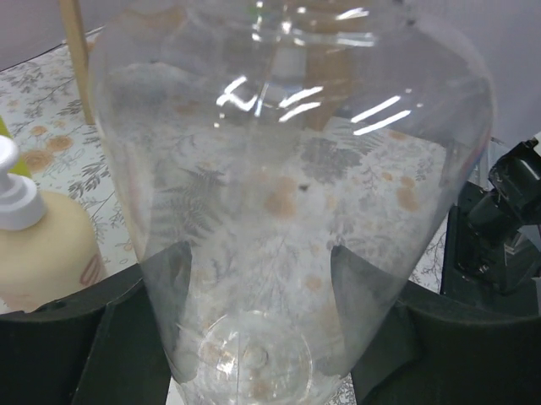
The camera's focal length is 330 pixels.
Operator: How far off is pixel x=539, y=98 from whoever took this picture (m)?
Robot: 0.605 m.
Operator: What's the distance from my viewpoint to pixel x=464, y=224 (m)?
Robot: 0.492 m.
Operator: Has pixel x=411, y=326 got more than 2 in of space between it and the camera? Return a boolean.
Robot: True
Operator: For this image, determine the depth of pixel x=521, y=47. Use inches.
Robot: 22.4 in.
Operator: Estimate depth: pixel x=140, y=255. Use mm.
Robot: 339 mm.
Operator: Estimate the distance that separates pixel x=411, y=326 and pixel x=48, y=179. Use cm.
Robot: 44.0 cm.
